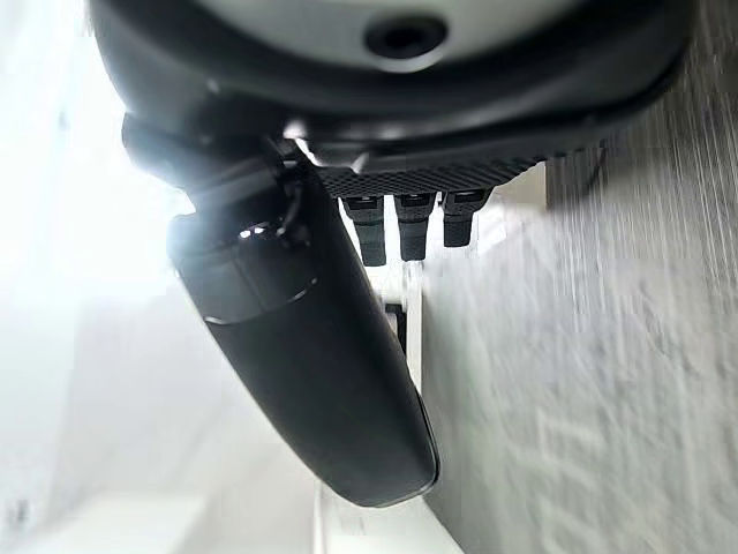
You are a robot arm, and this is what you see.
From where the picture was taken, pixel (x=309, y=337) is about 6.3 cm away.
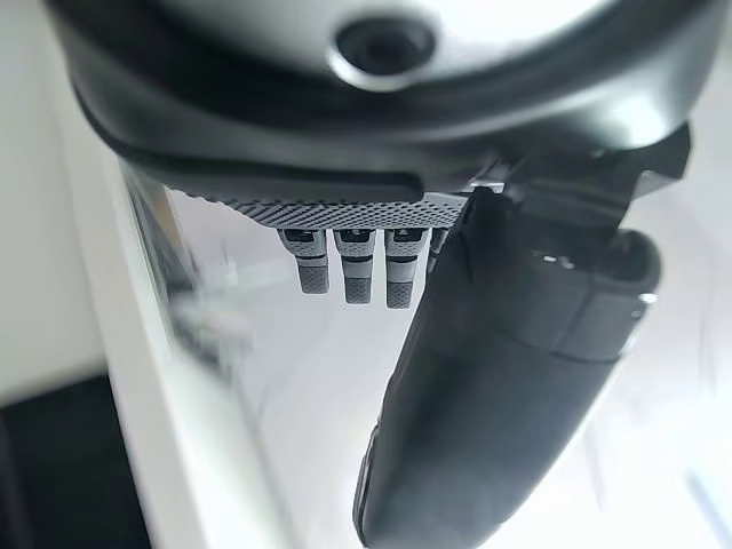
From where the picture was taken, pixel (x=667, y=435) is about 97.1 cm away.
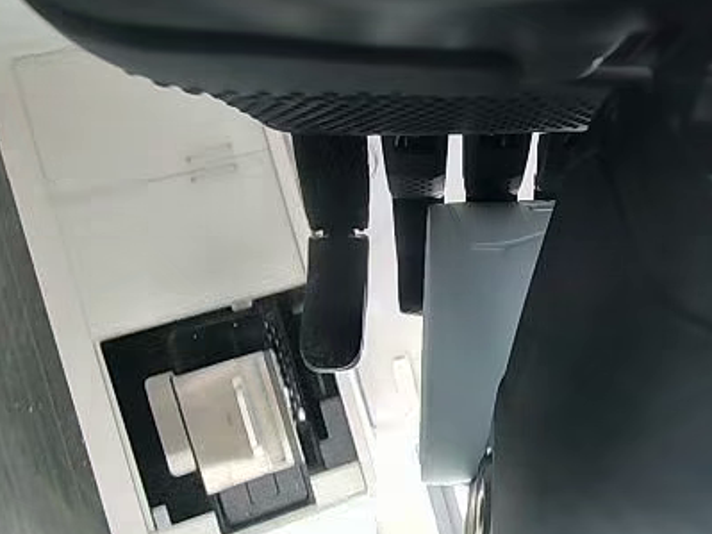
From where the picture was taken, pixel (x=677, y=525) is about 6.6 cm away.
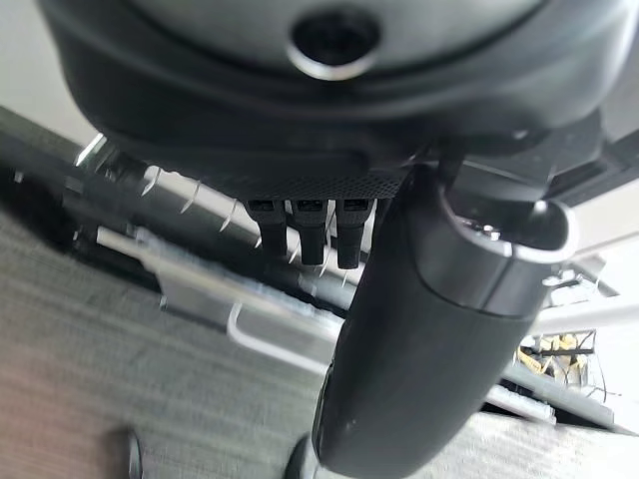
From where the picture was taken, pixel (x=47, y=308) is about 59.0 cm away.
